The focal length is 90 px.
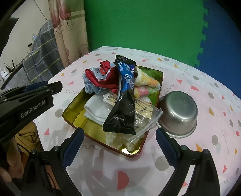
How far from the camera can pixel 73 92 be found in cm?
28.4

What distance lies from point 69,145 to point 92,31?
2.607 feet

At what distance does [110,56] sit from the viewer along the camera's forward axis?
449mm

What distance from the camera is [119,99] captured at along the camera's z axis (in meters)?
0.12

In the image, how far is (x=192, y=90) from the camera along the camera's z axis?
0.805 ft

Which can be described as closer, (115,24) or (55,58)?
(115,24)

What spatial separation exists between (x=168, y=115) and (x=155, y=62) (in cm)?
28.8

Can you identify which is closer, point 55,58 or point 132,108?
point 132,108

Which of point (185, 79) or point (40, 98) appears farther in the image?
point (185, 79)

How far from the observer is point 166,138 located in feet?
0.27

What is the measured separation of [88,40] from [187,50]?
2.435ft

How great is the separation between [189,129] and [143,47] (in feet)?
1.56

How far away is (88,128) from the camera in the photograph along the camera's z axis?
0.20 meters

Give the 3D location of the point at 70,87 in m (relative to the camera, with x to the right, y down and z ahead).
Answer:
(-0.182, -0.053, 0.305)

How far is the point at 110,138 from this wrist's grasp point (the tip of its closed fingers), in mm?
51

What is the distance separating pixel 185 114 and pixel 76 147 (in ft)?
0.65

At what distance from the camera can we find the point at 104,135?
18.7cm

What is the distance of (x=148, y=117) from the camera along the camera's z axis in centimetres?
14.0

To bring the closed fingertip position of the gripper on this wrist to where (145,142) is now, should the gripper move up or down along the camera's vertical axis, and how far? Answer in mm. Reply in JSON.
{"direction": "down", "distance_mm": 46}

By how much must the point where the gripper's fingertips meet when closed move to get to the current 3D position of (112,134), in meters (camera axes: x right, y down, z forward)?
(-0.015, 0.022, 0.033)

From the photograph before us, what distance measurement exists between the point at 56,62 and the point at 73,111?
748 millimetres

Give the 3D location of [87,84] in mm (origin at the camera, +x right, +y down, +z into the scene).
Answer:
(-79, -42, 213)

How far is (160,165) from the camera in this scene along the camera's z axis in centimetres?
13.3

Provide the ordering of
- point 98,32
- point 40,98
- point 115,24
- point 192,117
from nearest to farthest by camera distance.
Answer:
point 40,98 → point 192,117 → point 115,24 → point 98,32

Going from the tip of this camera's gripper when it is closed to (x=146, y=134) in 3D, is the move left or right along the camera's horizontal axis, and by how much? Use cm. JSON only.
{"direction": "right", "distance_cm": 4.1}

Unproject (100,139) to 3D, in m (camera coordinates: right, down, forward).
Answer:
(-0.040, 0.078, 0.182)

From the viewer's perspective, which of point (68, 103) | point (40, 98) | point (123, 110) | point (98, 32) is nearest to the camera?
point (40, 98)
